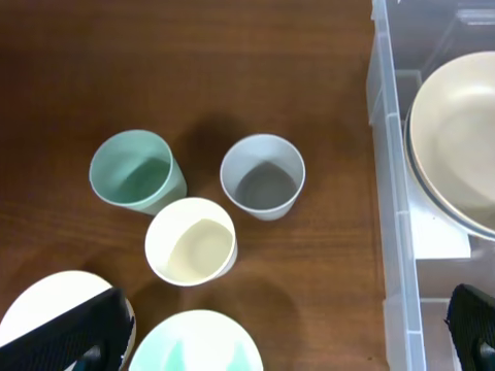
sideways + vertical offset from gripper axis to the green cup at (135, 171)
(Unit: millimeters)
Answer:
174 mm to the left, then 75 mm down
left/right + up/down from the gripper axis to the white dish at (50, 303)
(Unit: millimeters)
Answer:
242 mm to the left, then 178 mm down
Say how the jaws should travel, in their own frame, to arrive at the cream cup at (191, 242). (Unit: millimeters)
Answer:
110 mm to the left, then 141 mm down, then 226 mm forward
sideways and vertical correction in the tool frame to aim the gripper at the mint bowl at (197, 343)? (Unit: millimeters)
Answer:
96 mm to the left, then 218 mm down
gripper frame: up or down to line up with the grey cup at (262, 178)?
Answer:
down
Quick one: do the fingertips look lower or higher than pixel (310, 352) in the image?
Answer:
higher
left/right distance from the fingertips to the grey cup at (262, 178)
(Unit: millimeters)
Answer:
35 mm to the left
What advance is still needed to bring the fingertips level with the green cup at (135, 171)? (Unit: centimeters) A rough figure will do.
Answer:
27 cm
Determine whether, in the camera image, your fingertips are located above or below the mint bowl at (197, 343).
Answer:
above
